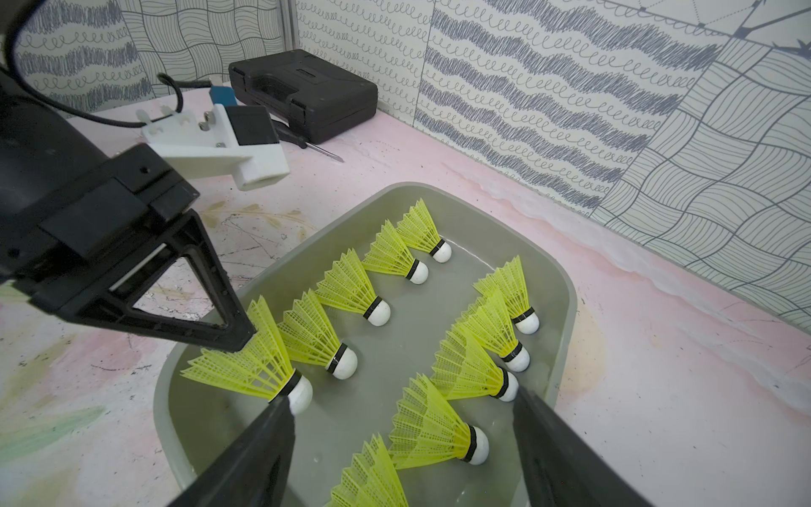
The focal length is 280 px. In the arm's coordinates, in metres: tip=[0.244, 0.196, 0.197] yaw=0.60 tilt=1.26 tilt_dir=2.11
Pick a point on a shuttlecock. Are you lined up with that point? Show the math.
Shuttlecock: at (432, 437)
Spot straight below the gripper: (369, 479)
Error right in the image ≈ 0.044 m
Error up in the image ≈ 0.025 m
Image right, in the arm's axes = (cos(yaw), sin(yaw)) = (cos(0.60), sin(0.60)) = (0.825, 0.565)
Image up, in the arm's axes = (-sin(yaw), cos(yaw)) = (-0.565, 0.825)
Move = error right * image right + error up * image up = 0.044 * (0.825, 0.565) + 0.025 * (-0.565, 0.825) = (0.022, 0.045) m
Target = tip + move = (0.244, 0.196) + (0.022, 0.045) = (0.266, 0.241) m
Distance to move = sqrt(0.022^2 + 0.045^2) = 0.050 m
Lined up (within 0.02 m)? 0.050 >= 0.02, so no
